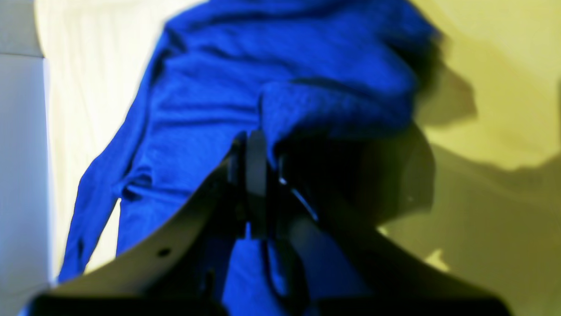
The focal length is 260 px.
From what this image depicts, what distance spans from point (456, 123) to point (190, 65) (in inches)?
8.63

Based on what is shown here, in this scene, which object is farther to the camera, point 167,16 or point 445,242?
point 167,16

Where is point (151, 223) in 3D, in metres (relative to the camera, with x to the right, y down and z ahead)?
(-0.157, 0.079, 0.310)

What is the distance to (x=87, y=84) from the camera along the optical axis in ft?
1.267

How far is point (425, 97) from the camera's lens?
0.139 m

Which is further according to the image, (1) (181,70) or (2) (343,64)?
(1) (181,70)

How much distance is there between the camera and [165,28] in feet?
0.847

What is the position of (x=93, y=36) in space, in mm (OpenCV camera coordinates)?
(-264, -171, 361)

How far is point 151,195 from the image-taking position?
303 mm

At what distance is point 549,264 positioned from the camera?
0.119 meters

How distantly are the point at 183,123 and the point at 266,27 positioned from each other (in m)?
0.126

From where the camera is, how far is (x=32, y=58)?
19.62 inches

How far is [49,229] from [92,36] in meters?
0.464

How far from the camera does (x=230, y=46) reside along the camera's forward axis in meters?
0.203

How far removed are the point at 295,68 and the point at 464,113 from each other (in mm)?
102

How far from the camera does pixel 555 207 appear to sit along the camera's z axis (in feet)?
0.383

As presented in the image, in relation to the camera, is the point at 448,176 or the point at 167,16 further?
the point at 167,16

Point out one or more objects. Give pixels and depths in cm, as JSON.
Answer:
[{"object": "T-shirt", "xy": [262, 54], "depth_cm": 18.6}]
